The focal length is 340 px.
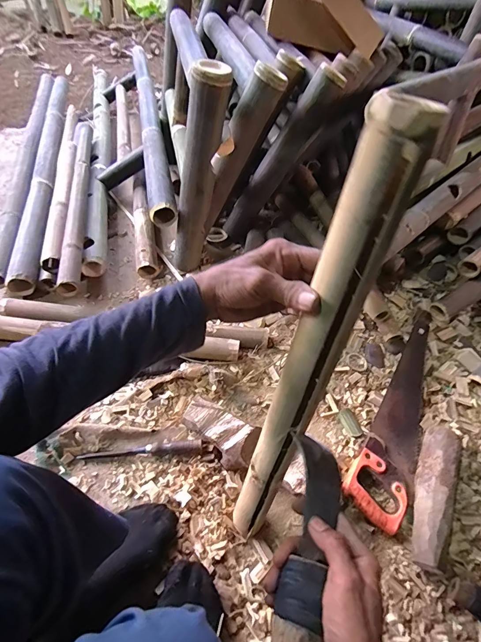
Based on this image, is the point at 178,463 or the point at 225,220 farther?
the point at 225,220

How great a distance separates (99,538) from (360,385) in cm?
60.6

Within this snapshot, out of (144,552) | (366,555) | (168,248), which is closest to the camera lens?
(366,555)

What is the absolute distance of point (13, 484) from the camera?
0.24 metres

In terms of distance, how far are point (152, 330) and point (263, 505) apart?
0.38 metres

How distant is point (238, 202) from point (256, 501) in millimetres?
818

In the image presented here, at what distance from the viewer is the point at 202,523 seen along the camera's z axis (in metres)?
0.61

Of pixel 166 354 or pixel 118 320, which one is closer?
pixel 118 320

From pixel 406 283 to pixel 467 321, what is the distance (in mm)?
187

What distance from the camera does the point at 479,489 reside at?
66.7 centimetres

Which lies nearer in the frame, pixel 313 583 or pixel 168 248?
pixel 313 583

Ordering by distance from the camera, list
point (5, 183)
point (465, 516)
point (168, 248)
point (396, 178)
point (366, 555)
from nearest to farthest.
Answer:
point (396, 178), point (366, 555), point (465, 516), point (168, 248), point (5, 183)

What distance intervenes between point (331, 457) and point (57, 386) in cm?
30.2

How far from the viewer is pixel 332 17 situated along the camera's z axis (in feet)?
3.05

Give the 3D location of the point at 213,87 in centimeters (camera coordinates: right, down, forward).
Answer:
(-5.2, -44.4, 65.5)

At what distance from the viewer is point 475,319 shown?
3.087 feet

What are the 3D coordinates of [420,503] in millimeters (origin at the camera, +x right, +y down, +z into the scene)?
(323, 327, 620)

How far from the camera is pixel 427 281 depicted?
1032 millimetres

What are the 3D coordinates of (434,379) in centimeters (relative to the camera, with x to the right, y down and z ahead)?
(46.0, 13.9, 81.9)

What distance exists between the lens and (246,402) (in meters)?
0.76

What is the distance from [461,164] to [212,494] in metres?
1.14

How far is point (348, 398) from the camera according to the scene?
783 mm

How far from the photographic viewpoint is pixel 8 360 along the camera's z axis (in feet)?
1.00
